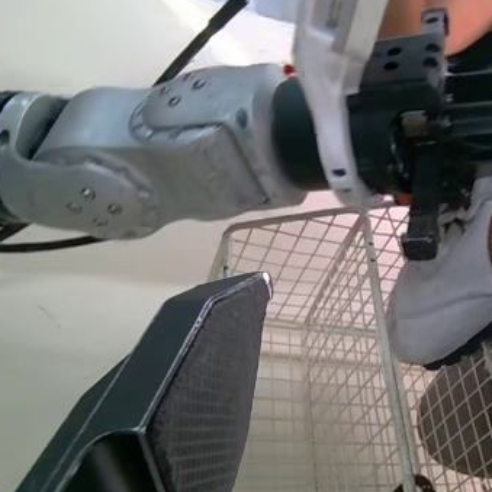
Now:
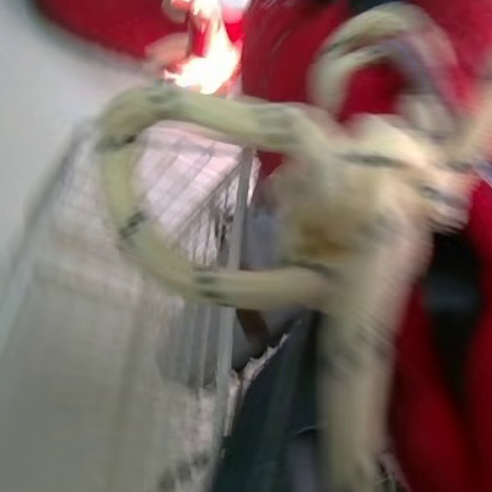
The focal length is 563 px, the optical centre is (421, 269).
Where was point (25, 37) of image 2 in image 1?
hidden
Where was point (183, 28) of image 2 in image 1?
hidden
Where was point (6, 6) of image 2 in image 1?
hidden
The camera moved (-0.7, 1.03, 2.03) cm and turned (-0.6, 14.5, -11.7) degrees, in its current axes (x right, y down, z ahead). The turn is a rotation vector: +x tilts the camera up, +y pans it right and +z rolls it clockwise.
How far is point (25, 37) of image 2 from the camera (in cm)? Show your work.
Match in image 1: hidden, so can't triangulate
Depth ≈ 37.4 cm
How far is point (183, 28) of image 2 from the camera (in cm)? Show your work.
Match in image 1: hidden, so can't triangulate
Depth ≈ 42.4 cm
